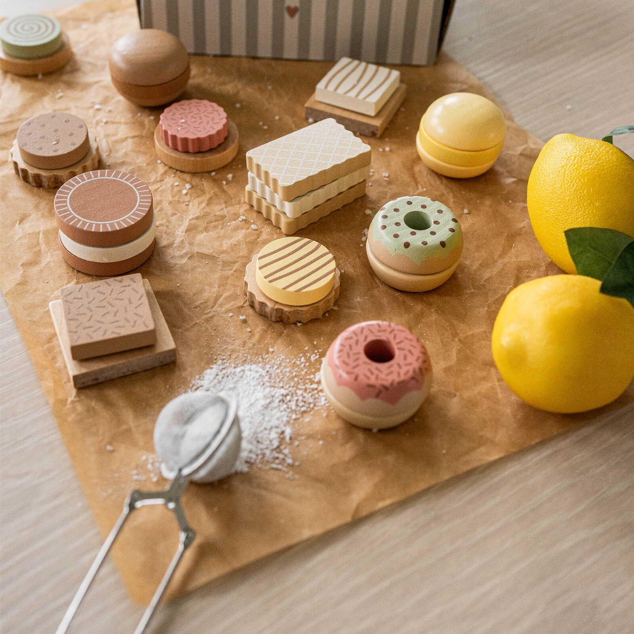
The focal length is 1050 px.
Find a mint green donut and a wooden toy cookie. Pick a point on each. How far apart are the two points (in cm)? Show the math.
Mint green donut: pixel (416, 236), depth ≈ 51.4 cm
Wooden toy cookie: pixel (120, 358), depth ≈ 48.0 cm
Difference in the image plane ≈ 15.0 cm
Depth difference = 51.4 - 48.0 = 3.4 cm
Straight-line distance = √(difference in the image plane² + depth difference²) = √(15.0² + 3.4²) = 15.4 cm
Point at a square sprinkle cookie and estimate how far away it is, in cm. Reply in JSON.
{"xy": [107, 316], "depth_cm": 48.1}
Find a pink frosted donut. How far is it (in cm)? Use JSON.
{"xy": [377, 375], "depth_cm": 45.1}
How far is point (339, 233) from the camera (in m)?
0.56
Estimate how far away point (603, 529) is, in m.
0.45
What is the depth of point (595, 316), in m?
0.45
